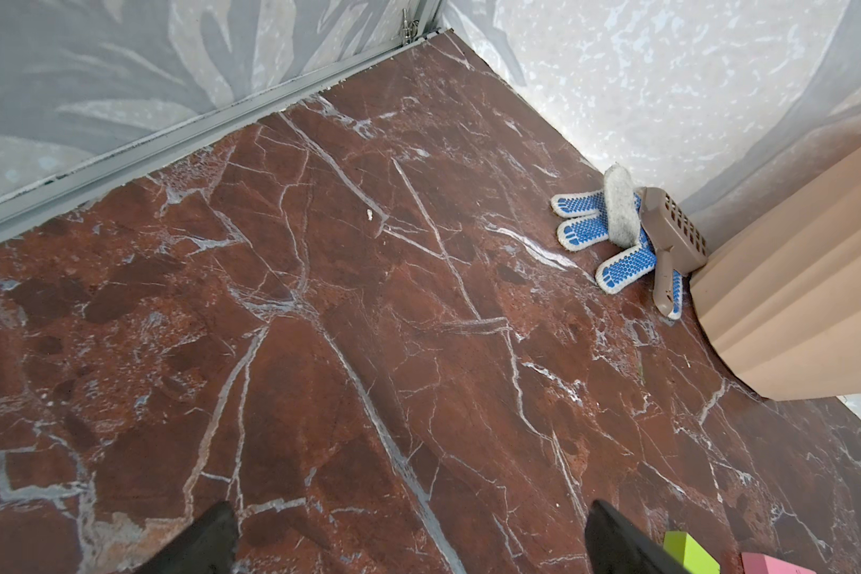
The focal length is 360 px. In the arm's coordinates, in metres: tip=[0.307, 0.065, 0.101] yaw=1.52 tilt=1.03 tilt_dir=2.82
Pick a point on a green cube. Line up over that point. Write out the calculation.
Green cube: pixel (683, 547)
Going straight down, the gripper lands at: (327, 525)
Offset right in the image ~ 0.230 m
Offset up in the image ~ -0.013 m
Image right, in the arm's axes = (cos(yaw), sin(yaw)) = (cos(1.52), sin(1.52)) = (0.051, 0.999)
Image up, in the arm's axes = (-sin(yaw), cos(yaw)) = (-0.999, 0.051)
Move = offset right * image right + offset up * image up = 0.230 * (0.051, 0.999) + (-0.013) * (-0.999, 0.051) = (0.025, 0.229) m
Target = tip + move = (0.307, 0.065) + (0.025, 0.229) = (0.332, 0.294) m
Distance to move = sqrt(0.025**2 + 0.229**2) = 0.230 m
Lined up before moving (within 0.02 m)? 0.230 >= 0.02, so no
